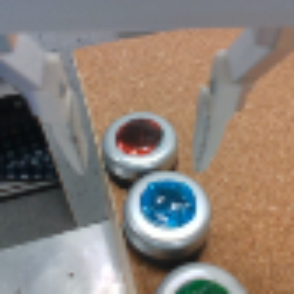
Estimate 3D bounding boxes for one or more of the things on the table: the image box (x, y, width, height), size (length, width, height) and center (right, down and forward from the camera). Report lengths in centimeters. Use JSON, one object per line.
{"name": "blue silver round button", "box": [122, 172, 88, 87], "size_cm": [6.4, 6.4, 4.2], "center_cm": [1.4, 5.8, 28.9]}
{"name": "blue silver round button", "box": [102, 112, 76, 70], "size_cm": [6.4, 6.0, 4.2], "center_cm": [-0.8, 0.6, 33.5]}

